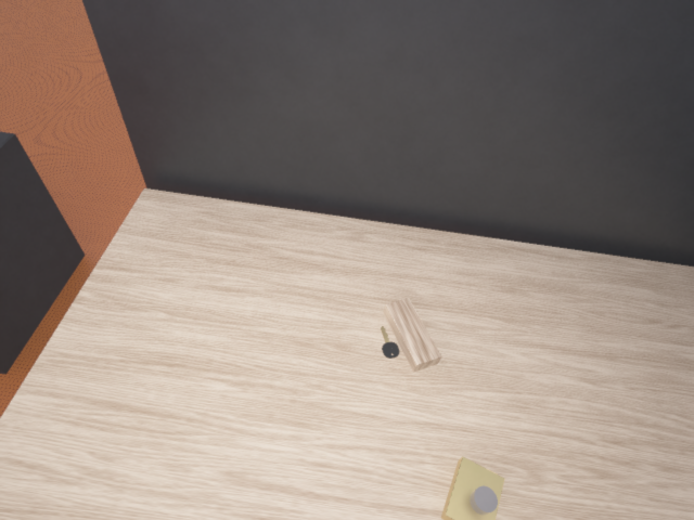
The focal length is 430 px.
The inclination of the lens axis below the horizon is 50 deg.
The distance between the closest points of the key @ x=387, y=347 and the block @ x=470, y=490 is 169 mm.
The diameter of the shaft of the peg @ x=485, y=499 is 29 mm.
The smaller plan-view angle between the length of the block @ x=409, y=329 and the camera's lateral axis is 69 deg.
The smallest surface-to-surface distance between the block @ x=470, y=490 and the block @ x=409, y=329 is 136 mm.
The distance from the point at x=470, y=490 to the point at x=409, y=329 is 235 mm.
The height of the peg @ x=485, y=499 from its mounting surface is 18 mm.
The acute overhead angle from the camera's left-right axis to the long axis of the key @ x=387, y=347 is 76 deg.
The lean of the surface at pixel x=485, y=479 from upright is 90 deg.
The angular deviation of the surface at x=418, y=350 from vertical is 89 deg.
